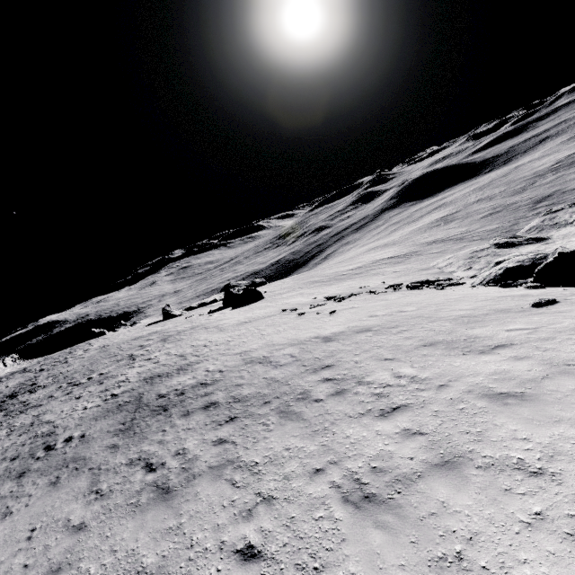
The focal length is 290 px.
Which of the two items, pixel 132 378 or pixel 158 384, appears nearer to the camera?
pixel 158 384

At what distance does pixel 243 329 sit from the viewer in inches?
893

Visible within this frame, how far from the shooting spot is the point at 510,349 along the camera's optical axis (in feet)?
28.8

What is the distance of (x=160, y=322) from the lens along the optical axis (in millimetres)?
43094

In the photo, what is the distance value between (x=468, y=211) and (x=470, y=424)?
73.1 meters

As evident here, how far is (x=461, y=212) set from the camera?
6838cm

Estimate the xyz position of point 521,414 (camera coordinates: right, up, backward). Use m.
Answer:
(4.98, -2.71, -6.12)

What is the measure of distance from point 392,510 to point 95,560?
6891 mm

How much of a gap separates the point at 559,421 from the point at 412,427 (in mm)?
2734

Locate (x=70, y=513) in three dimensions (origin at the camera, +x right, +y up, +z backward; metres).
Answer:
(-6.51, -6.78, -8.62)

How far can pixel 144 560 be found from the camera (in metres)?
6.17

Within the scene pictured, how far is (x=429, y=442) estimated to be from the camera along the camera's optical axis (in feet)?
20.6

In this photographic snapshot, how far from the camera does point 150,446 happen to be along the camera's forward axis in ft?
34.8

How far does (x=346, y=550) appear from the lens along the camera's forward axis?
4.79m

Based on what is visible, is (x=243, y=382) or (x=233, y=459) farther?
(x=243, y=382)

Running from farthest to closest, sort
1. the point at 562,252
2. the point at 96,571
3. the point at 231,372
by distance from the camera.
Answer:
the point at 562,252
the point at 231,372
the point at 96,571

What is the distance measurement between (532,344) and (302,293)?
1156 inches

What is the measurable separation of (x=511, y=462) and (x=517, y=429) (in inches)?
35.3

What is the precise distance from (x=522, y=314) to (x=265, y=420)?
10558 mm

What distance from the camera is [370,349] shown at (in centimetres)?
1196

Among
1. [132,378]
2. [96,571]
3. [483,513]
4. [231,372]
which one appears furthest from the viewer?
[132,378]

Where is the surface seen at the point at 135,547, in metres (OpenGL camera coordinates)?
(-3.48, -5.94, -6.57)

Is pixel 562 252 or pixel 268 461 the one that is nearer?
pixel 268 461
